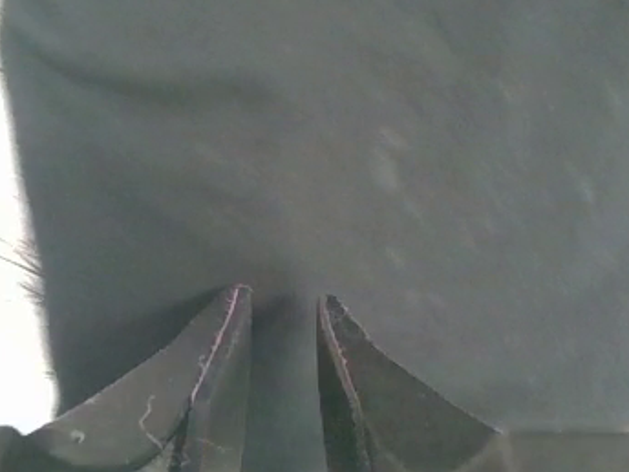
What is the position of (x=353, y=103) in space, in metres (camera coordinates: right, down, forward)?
(0.009, -0.030, 0.165)

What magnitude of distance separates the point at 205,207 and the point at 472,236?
0.072 meters

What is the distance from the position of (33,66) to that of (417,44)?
84mm

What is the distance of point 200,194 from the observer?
0.528 feet

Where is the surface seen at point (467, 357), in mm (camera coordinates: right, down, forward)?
(43, 34, 205)

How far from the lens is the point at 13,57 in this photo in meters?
0.141

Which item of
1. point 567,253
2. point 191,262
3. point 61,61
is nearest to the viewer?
point 61,61

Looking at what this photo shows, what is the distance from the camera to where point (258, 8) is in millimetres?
149

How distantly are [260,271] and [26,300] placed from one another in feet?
0.179

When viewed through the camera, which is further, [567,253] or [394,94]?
[567,253]

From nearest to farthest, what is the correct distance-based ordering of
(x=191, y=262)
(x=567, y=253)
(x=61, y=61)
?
1. (x=61, y=61)
2. (x=191, y=262)
3. (x=567, y=253)

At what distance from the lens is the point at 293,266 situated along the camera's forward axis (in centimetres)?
17.5

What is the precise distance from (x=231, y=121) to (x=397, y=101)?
40 millimetres

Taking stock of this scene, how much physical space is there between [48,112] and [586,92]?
129 mm

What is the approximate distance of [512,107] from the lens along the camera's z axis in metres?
0.178

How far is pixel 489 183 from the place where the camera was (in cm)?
18.5

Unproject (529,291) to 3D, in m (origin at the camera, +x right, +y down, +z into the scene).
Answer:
(0.060, 0.015, 0.203)

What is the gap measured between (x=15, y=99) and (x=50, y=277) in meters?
0.041

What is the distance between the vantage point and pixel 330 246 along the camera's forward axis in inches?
7.00

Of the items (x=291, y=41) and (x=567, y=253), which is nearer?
(x=291, y=41)

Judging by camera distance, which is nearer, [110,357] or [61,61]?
[61,61]

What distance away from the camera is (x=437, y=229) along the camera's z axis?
187 mm

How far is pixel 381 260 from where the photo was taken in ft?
0.607
